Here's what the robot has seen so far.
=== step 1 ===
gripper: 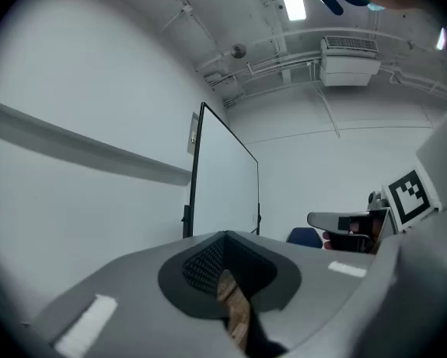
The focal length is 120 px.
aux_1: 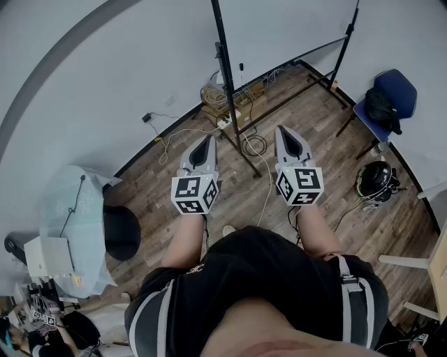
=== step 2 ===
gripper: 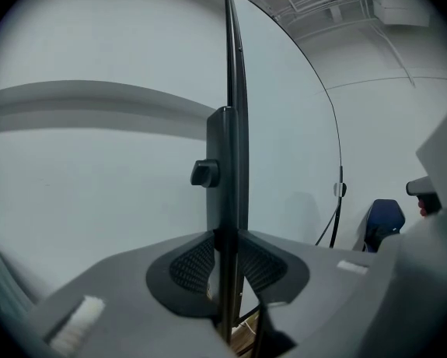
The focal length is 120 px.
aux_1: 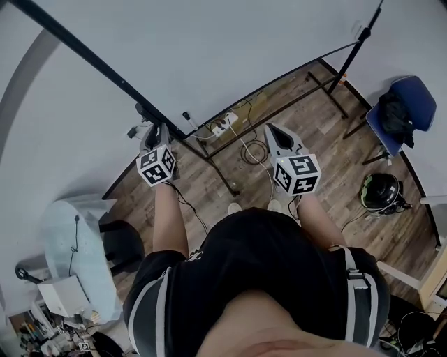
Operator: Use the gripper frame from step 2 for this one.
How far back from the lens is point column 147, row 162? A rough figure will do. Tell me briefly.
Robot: About 2 ft from the camera.
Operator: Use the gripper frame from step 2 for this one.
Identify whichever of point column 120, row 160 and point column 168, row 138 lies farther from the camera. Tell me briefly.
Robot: Point column 168, row 138 sits farther back.
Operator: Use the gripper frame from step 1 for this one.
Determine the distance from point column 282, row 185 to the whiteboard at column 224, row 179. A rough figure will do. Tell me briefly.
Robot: Best guess: 4 ft.
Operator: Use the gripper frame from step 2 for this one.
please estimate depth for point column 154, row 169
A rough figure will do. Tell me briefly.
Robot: Looks like 2 ft.
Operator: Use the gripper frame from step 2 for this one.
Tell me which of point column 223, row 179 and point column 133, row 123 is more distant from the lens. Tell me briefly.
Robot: Point column 133, row 123 is the more distant one.
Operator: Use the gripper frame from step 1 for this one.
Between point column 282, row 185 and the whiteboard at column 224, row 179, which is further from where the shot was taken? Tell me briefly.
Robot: Point column 282, row 185 is the farther one.
